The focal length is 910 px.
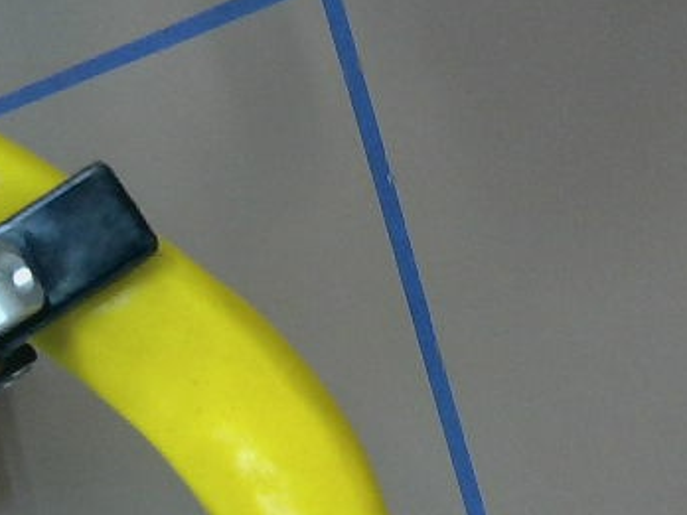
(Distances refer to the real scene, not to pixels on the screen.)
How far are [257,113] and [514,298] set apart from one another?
0.521 feet

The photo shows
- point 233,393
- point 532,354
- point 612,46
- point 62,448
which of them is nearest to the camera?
point 233,393

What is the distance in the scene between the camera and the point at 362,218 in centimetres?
46.1

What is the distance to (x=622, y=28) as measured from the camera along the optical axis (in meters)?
0.393

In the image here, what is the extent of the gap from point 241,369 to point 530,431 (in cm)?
30.3

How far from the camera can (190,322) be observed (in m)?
0.180

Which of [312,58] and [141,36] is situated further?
[141,36]

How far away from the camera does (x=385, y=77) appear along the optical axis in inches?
17.26

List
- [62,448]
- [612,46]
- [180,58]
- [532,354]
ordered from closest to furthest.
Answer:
[612,46] → [532,354] → [180,58] → [62,448]

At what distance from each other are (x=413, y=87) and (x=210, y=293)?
10.75 inches

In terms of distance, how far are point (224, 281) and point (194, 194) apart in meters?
0.051

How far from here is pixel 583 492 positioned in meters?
0.453

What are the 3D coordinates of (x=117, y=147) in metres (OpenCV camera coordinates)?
(-0.129, -0.063, 0.510)

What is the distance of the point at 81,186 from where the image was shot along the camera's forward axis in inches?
6.33

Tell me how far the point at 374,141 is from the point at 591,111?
0.333ft

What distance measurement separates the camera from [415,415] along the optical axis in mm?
479

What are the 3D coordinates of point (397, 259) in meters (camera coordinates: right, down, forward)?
(0.027, 0.001, 0.460)

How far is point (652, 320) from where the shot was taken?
41.9cm

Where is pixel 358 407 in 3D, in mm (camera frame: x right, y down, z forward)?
(8, 80, 491)

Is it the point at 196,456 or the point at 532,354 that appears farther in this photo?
the point at 532,354

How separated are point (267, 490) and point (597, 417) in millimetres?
293

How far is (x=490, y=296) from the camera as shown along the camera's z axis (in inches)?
17.55

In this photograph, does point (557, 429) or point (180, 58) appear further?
point (180, 58)
